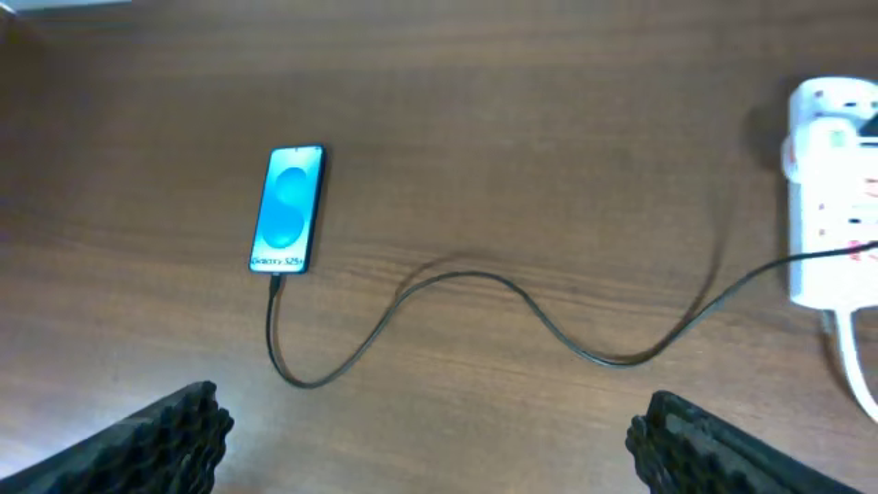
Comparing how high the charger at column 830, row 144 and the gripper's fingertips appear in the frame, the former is higher.
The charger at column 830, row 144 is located 16.8in from the end effector's fingertips.
